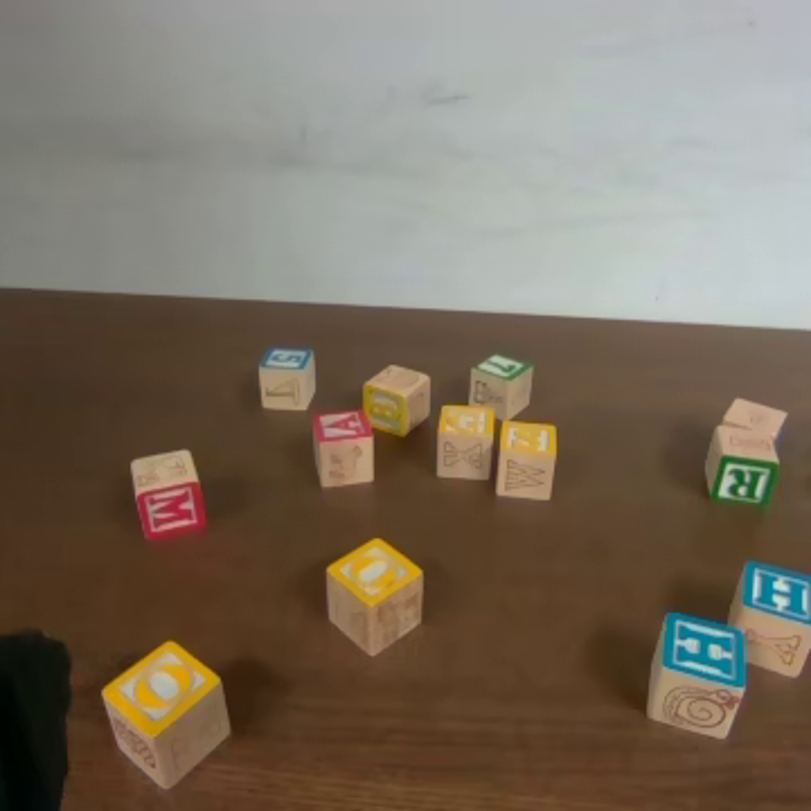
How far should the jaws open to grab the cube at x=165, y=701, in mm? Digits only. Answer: 40
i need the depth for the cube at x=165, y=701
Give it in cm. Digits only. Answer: 25.0
